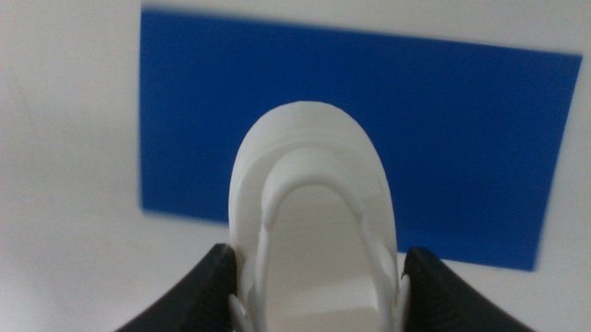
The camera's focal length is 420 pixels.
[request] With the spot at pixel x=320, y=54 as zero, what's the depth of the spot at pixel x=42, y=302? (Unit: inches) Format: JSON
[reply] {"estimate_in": 1.8}
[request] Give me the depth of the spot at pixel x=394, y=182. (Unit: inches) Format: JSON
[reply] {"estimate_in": 7.6}
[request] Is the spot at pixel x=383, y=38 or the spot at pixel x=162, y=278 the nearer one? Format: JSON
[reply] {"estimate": "spot at pixel x=383, y=38"}
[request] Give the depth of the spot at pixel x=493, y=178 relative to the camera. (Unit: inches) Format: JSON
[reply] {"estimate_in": 7.3}
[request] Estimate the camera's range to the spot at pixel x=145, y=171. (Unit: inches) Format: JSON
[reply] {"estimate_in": 8.3}
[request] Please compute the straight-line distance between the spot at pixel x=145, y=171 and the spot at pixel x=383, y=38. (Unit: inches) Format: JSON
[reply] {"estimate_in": 5.2}
